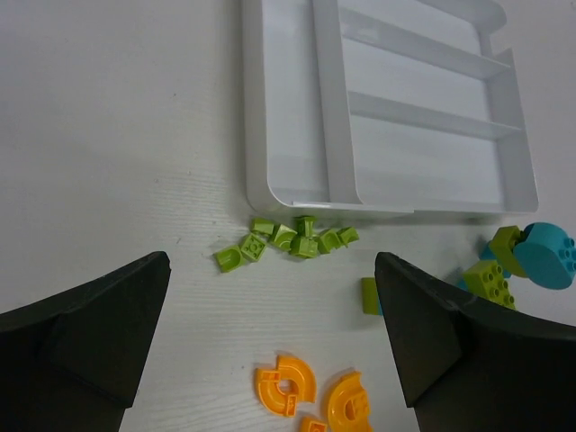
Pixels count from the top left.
please estimate depth for the point at x=45, y=394 7.4 cm
For this image, determine the depth of the point at x=242, y=363. 25.4 cm
Estimate how far from the lens the point at x=462, y=25 is. 44.1 cm
Could you tell me how far apart the point at x=553, y=64 and the point at x=462, y=25 really are? 21.6 cm
How long would a straight line from the point at x=45, y=394 to the point at x=543, y=103 be? 63.9 cm
